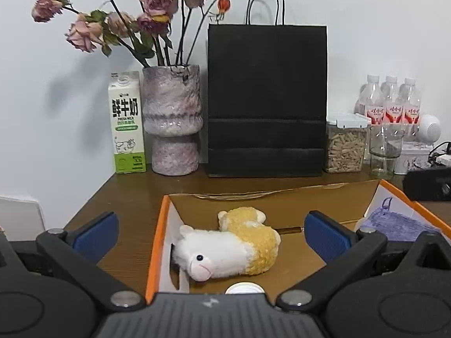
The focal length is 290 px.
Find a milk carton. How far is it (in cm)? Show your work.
Location: (126, 121)
Opposite edges: (122, 72), (130, 173)
Apparent size = sqrt((130 - 122)^2 + (173 - 72)^2) = 101 px
Actual size: about 23.4 cm
Distance from the camera = focal length * actual size / apparent size = 290 * 23.4 / 101 = 67.2 cm
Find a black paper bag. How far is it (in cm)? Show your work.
Location: (266, 98)
Opposite edges: (267, 26), (267, 177)
Apparent size = 177 - 26 = 151 px
Actual size: about 32.2 cm
Distance from the camera = focal length * actual size / apparent size = 290 * 32.2 / 151 = 61.8 cm
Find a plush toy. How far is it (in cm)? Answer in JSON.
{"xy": [226, 249], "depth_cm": 29.6}
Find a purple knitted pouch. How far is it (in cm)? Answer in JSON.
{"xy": [399, 226], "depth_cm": 25.8}
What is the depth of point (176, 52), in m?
0.622
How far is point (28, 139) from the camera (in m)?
0.776
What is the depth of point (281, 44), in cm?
56.8
